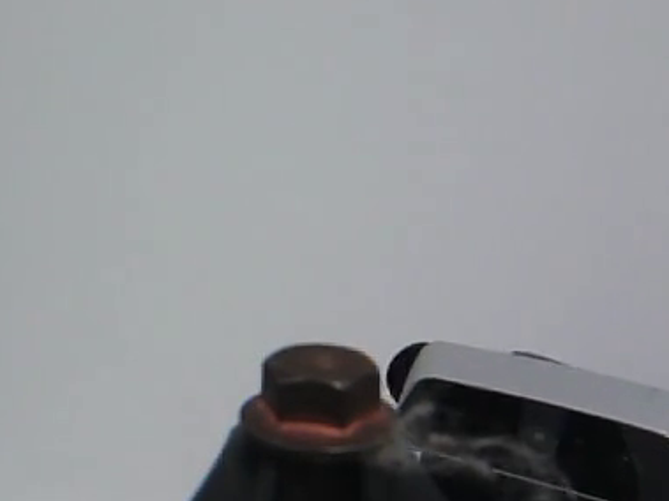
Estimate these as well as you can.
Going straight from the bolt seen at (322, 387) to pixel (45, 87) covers 55.7 centimetres.
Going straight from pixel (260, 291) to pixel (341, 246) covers 7.1 centimetres.
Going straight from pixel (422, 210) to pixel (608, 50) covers 15.2 centimetres.
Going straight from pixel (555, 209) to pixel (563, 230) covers 1.6 centimetres.
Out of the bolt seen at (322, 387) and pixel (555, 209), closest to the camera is the bolt seen at (322, 387).
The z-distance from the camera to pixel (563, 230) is 58.2 centimetres.
